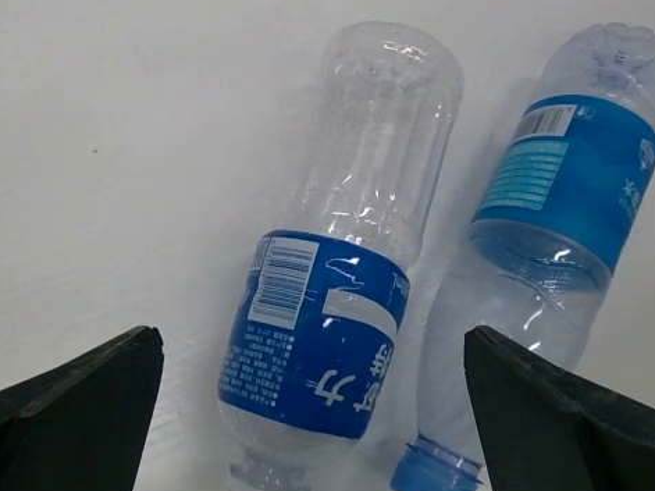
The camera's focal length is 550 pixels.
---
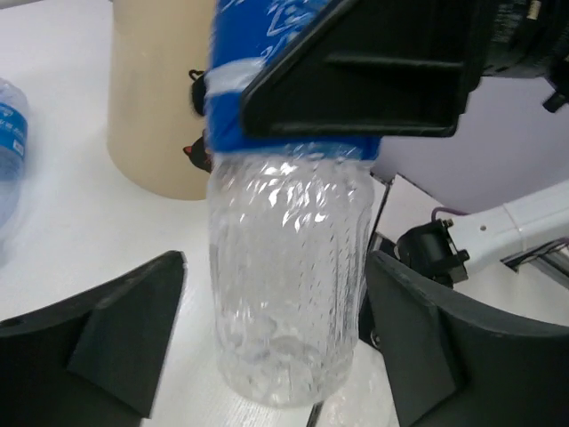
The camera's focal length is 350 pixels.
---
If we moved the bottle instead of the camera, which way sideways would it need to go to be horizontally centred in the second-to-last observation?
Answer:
left
